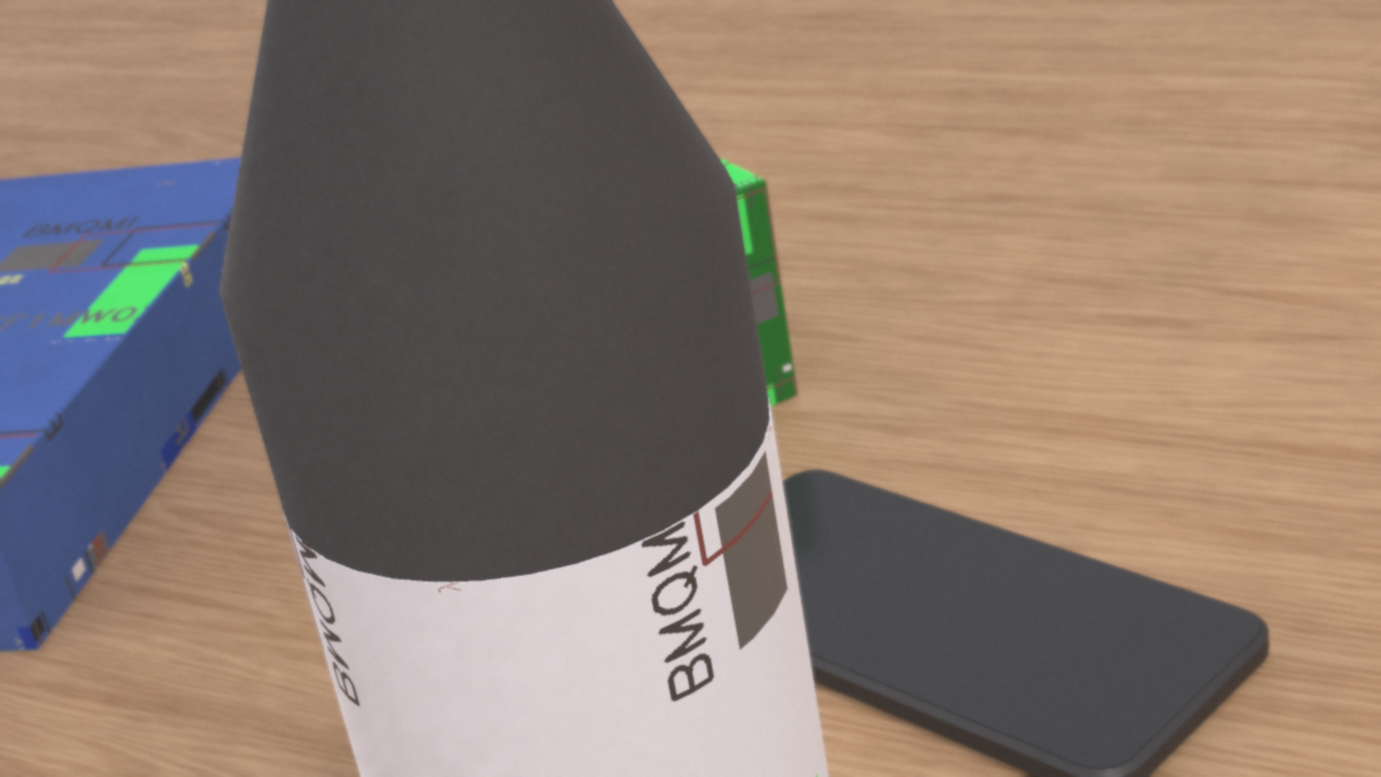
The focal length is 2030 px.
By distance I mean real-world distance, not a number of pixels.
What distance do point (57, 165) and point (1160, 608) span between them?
62.2cm

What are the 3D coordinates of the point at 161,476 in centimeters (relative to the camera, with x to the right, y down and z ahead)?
(-16.8, 2.8, 64.2)

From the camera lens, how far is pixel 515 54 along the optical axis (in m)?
0.262

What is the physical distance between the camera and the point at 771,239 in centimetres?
60.1

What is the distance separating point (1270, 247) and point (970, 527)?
19.6 centimetres

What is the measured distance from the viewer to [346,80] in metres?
0.261

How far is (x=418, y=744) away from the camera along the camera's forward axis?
299 millimetres

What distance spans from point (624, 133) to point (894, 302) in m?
0.411

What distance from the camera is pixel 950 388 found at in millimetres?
616

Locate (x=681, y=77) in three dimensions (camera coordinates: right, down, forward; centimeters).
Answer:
(-0.4, -13.9, 90.6)

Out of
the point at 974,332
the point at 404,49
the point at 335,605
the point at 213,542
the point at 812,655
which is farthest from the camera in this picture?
the point at 974,332

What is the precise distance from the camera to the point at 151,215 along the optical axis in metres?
0.713

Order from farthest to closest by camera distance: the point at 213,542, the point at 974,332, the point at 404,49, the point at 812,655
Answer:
1. the point at 974,332
2. the point at 213,542
3. the point at 812,655
4. the point at 404,49

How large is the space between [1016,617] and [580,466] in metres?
0.244

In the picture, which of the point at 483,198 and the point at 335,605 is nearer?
the point at 483,198

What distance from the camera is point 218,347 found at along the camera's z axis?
689mm

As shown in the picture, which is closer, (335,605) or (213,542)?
(335,605)

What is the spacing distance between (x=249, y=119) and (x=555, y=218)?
4.9cm

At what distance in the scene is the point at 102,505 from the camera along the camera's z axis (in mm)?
604

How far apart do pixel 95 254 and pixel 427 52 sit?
0.461m

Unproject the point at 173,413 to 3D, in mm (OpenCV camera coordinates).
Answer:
(-167, 8, 653)

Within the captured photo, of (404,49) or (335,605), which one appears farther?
(335,605)

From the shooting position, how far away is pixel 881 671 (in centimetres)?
48.3
